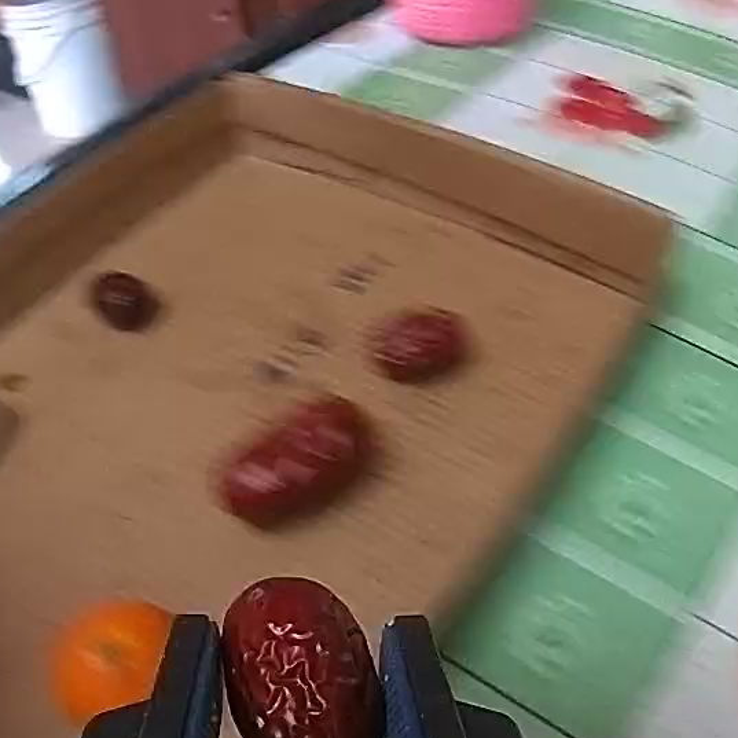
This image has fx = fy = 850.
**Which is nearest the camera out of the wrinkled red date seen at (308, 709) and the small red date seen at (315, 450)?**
Going with the wrinkled red date.

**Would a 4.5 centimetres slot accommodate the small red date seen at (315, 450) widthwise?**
Yes.

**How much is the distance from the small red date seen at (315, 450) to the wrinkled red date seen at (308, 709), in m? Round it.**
They're about 0.11 metres apart.

